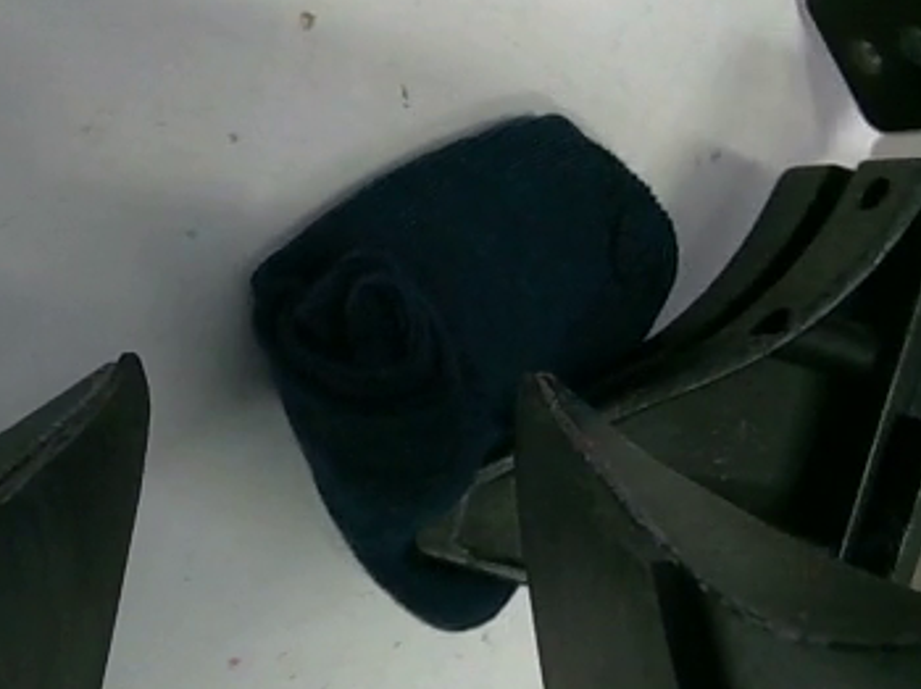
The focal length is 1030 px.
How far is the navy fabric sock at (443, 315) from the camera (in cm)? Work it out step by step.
Real span ≈ 9.0 cm
Endpoints: (337, 521), (548, 115)
Span in pixels = √((548 − 337)² + (521 − 115)²) = 458 px
Distance from the camera = focal length × real span ÷ span in pixels = 1030 × 9.0 ÷ 458 = 20.2 cm
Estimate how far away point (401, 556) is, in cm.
19.9
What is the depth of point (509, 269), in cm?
20.4
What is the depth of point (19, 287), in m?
0.156
